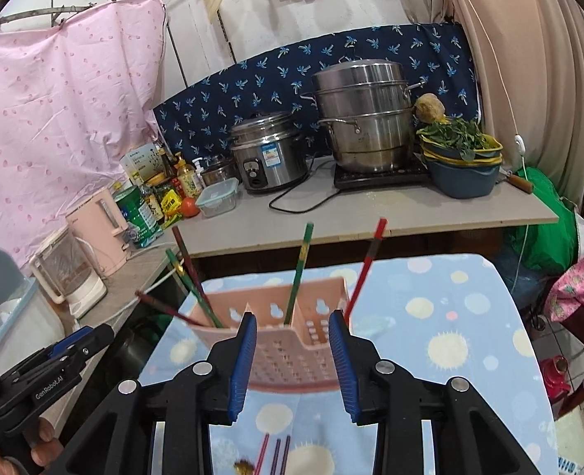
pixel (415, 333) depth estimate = 32.7 centimetres.
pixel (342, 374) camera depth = 8.4 centimetres.
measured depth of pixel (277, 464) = 21.6 centimetres.
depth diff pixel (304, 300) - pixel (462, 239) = -31.1 centimetres.
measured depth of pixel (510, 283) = 65.5 centimetres.
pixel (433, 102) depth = 63.2 centimetres.
